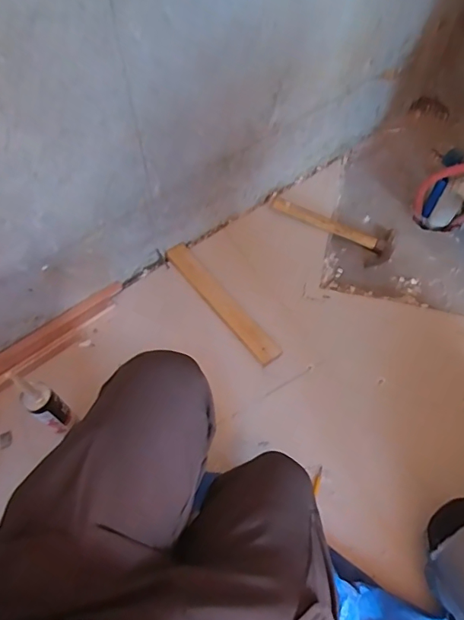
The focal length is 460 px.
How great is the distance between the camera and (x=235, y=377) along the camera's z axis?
0.92 meters

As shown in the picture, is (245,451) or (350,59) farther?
(350,59)

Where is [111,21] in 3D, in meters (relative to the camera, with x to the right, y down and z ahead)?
(-0.167, -0.399, 0.628)

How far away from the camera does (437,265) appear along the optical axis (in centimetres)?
107.7

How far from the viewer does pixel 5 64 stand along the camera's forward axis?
59.0 centimetres

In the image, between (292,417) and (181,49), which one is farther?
(292,417)

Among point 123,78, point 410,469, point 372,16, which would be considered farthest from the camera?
point 372,16

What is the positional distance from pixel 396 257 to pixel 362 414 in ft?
1.31

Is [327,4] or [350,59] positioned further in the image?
[350,59]

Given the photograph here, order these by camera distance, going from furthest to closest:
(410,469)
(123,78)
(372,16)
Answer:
(372,16), (410,469), (123,78)

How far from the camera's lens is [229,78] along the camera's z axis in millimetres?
841

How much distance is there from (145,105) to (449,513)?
81.4cm

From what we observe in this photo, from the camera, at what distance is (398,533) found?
80.1cm

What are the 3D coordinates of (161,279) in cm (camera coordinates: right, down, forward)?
(-16.0, -6.8, 103.8)

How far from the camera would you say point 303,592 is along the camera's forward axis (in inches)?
20.00

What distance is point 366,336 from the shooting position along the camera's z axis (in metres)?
0.98

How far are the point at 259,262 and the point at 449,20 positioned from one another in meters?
0.79

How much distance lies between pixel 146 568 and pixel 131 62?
0.68 m

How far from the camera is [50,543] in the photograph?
421 mm

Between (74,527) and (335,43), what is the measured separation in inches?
38.89

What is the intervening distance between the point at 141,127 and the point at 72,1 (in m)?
0.23

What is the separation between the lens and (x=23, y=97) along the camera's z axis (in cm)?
63.5

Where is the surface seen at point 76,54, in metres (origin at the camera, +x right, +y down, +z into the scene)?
(-0.218, -0.357, 0.635)
